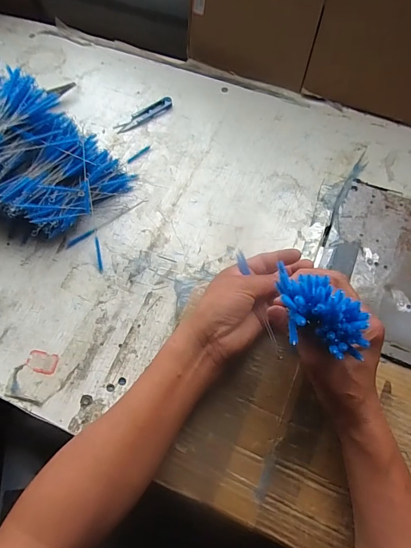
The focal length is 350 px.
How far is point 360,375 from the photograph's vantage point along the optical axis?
30.8 cm

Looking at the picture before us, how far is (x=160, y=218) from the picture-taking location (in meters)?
0.498

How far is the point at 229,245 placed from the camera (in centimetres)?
48.1

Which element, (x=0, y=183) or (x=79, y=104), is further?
(x=79, y=104)

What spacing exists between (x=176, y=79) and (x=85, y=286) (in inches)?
15.94

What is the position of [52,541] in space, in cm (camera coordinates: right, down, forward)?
(-12.5, 21.9, 29.0)

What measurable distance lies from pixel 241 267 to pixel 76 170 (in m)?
0.255

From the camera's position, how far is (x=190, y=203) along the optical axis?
20.07 inches

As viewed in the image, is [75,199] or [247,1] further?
[247,1]

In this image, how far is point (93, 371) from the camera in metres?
0.411

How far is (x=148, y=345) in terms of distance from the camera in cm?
42.3

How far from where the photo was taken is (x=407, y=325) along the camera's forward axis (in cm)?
41.6

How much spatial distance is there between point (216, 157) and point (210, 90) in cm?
14.9

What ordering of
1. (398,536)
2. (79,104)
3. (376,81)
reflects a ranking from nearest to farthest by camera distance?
(398,536) < (376,81) < (79,104)

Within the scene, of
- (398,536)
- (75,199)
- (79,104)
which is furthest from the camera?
(79,104)

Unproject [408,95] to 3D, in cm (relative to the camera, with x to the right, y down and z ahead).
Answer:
(30.5, -26.7, 53.3)

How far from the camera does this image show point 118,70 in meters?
0.634

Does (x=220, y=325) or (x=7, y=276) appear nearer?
(x=220, y=325)

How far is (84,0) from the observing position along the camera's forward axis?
76.5 cm

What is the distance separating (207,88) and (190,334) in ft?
1.496

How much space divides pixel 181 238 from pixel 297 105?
312 mm

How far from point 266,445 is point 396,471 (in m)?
0.122

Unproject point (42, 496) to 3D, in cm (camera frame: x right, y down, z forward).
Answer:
(-14.2, 19.4, 30.9)
